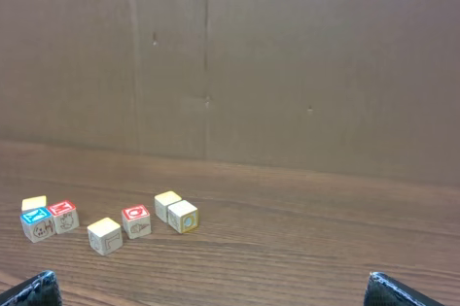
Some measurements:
Does the pale block at 103,229 stretch wider than 3 centimetres?
Yes
